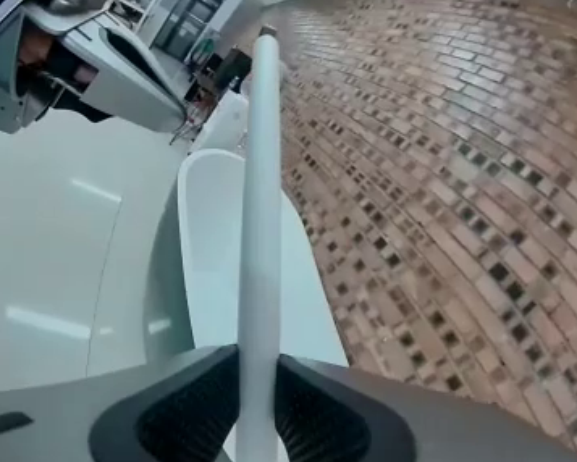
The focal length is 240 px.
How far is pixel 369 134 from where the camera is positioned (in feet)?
3.91

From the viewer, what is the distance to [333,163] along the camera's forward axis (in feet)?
4.32

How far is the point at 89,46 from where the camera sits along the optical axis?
0.11 m

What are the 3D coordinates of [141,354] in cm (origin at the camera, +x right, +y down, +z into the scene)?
(-59.1, 51.4, 83.0)

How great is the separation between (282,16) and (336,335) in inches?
159.08

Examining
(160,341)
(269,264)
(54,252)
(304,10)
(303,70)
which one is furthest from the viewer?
(304,10)

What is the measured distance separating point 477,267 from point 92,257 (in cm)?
156.5

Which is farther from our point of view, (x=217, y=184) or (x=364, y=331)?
(x=217, y=184)

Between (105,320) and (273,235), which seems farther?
(105,320)

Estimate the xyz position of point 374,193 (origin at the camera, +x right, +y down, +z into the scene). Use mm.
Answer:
(390, -171, 1079)

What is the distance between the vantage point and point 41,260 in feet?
2.42

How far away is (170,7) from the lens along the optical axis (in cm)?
405.4

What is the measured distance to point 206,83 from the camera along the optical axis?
233.9 centimetres

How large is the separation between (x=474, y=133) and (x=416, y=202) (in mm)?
364

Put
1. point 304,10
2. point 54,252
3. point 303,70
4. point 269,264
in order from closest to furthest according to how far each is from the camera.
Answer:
point 269,264 → point 54,252 → point 303,70 → point 304,10

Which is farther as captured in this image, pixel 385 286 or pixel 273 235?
pixel 385 286

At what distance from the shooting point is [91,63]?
0.363ft

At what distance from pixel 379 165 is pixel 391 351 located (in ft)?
2.60

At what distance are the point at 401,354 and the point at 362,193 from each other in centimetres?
70.2

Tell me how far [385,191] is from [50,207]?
1.65m

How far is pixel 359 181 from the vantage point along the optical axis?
1153 millimetres

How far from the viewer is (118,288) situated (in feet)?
3.13

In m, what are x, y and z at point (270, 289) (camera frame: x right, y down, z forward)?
(-0.008, 0.028, 0.115)
